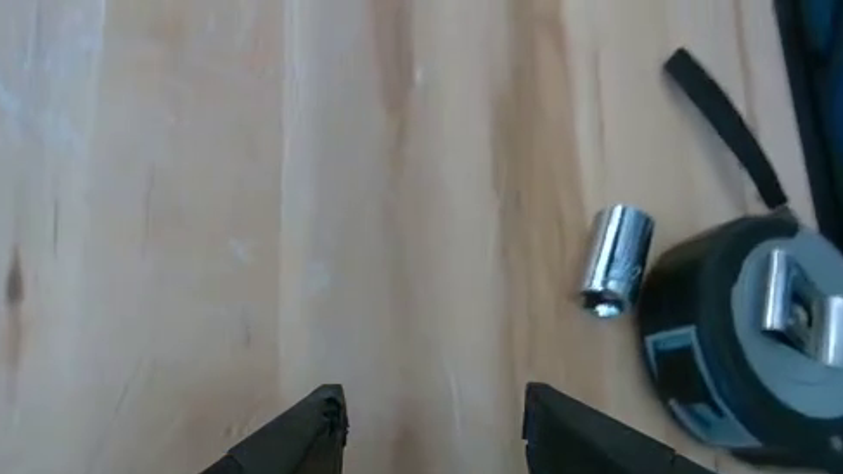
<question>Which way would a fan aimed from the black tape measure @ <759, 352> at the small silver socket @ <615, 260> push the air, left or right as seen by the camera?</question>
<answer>Left</answer>
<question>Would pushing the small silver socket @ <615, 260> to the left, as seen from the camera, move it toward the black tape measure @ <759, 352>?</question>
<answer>No</answer>
